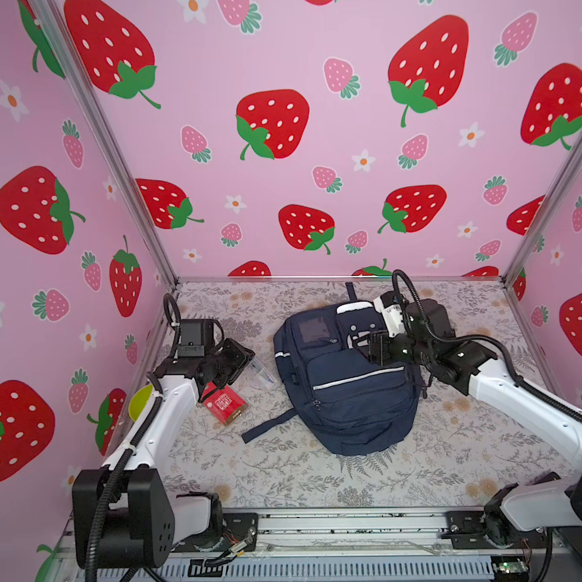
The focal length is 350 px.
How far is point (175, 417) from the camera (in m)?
0.536
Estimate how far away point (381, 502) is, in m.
0.797
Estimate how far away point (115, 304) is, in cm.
95.5
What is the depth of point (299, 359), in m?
0.955
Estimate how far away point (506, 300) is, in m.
1.200
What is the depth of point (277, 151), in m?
0.938
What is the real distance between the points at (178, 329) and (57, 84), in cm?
60.7
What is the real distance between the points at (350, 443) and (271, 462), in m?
0.199
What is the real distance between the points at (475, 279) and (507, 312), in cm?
17.8
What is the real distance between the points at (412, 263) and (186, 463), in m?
0.920
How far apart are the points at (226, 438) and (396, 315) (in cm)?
52.7
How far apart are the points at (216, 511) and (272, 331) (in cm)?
53.7
